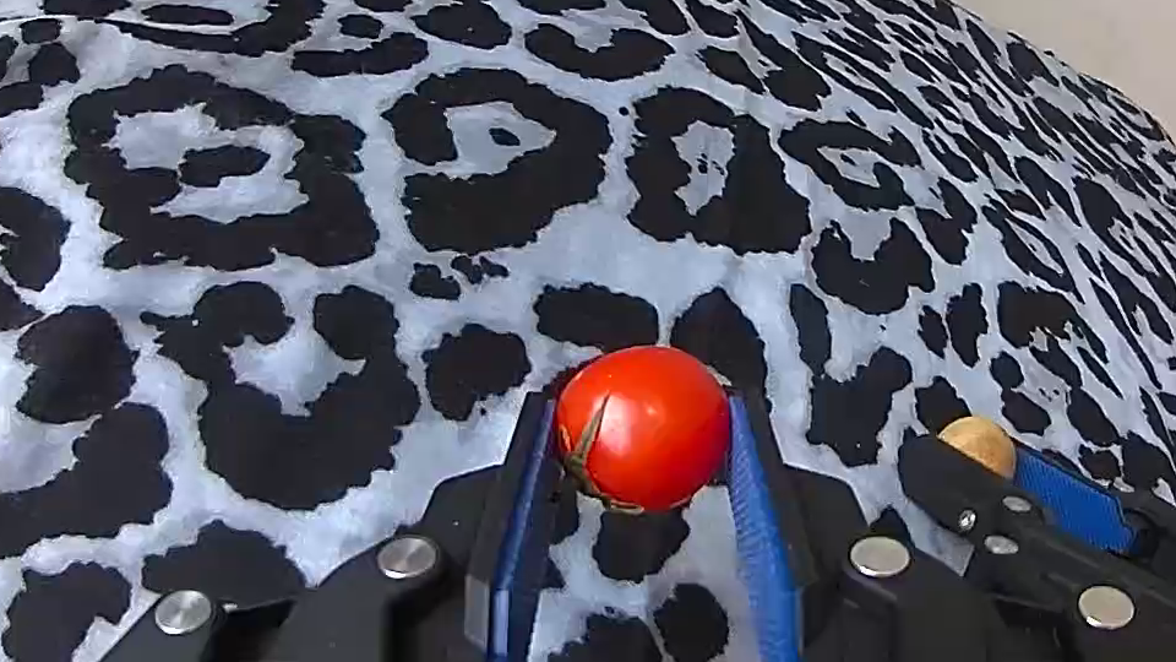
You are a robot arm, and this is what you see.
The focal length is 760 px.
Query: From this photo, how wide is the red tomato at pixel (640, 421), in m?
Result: about 0.027 m
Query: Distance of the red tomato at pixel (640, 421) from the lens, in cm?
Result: about 10.9 cm
